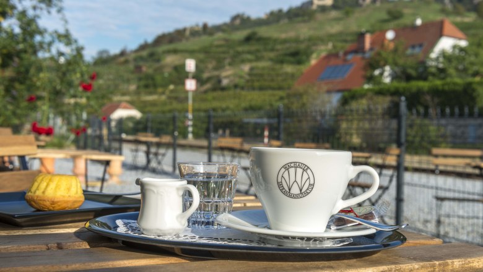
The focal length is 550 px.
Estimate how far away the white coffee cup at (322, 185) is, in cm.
99.7
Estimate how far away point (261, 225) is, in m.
1.039
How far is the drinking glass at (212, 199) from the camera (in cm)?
120.0
